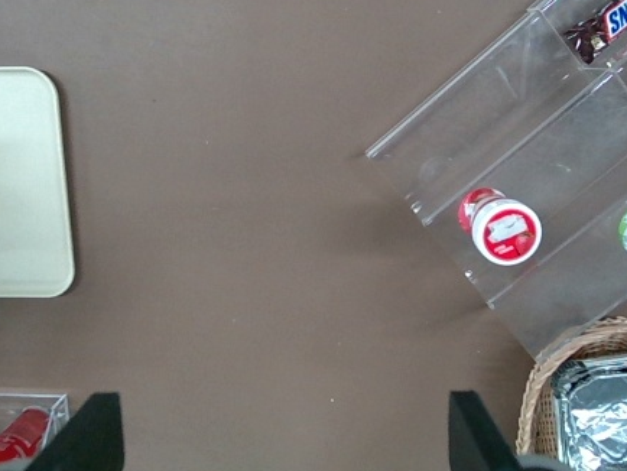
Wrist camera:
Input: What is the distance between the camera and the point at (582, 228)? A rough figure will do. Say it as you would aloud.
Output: fifty-eight centimetres
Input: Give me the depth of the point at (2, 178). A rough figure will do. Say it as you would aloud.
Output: sixty-two centimetres
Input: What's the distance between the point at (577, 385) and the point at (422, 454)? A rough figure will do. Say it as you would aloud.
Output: twenty-one centimetres
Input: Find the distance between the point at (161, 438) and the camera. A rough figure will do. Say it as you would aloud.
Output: seventy centimetres
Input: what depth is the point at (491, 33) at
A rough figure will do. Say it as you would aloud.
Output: fifty-six centimetres
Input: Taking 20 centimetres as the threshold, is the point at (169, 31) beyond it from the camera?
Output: yes
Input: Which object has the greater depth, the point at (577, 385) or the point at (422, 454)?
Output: the point at (422, 454)
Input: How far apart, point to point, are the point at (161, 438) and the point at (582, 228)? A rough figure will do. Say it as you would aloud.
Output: fifty-three centimetres
